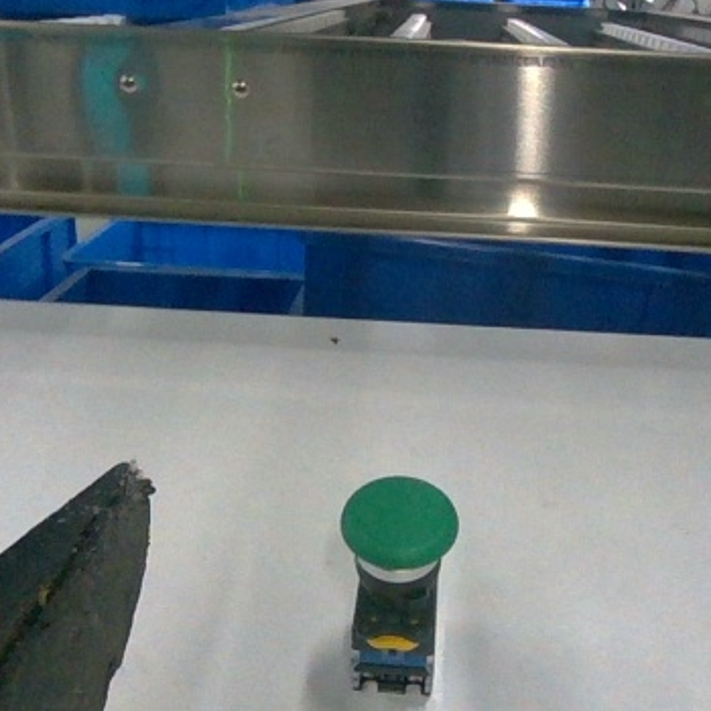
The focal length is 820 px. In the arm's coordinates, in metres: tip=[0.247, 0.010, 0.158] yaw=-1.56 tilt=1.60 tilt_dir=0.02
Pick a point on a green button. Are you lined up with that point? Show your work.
Green button: at (399, 606)
Where the gripper would land, going straight down: below the image
Offset right in the image ≈ -0.011 m
Offset up in the image ≈ 0.102 m
Image right, in the arm's axes = (cos(yaw), sin(yaw)) = (cos(-1.56), sin(-1.56)) = (0.011, -1.000)
Image up, in the arm's axes = (-sin(yaw), cos(yaw)) = (1.000, 0.011)
Move = offset right * image right + offset up * image up = -0.011 * (0.011, -1.000) + 0.102 * (1.000, 0.011) = (0.102, 0.012) m
Target = tip + move = (0.247, 0.010) + (0.102, 0.012) = (0.349, 0.022) m
Length of the move = sqrt(0.102^2 + 0.012^2) = 0.103 m
Lined up (within 0.02 m)? 0.103 >= 0.02, so no
